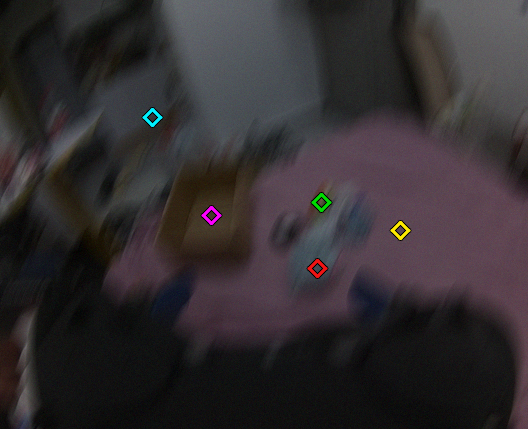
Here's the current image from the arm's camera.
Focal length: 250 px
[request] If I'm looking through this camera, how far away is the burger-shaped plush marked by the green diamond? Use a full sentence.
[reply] In camera coordinates, the burger-shaped plush marked by the green diamond has a depth of 45.3 centimetres.
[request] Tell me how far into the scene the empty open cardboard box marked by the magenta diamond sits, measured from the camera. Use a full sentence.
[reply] The distance between the lens and the empty open cardboard box marked by the magenta diamond is 53.7 centimetres.
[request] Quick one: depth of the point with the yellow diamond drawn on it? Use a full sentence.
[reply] The range from the camera to the point with the yellow diamond drawn on it is 41.1 centimetres.
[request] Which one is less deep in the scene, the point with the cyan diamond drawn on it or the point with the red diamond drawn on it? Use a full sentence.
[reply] Between the point with the cyan diamond drawn on it and the point with the red diamond drawn on it, the lens is nearest to the point with the red diamond drawn on it.
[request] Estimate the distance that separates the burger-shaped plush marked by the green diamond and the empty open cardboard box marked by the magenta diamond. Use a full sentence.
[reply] The actual distance between the burger-shaped plush marked by the green diamond and the empty open cardboard box marked by the magenta diamond is close to 24.2 centimetres.
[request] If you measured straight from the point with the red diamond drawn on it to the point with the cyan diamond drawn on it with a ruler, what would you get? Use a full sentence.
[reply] Between the point with the red diamond drawn on it and the point with the cyan diamond drawn on it, the distance is 242.0 centimetres.
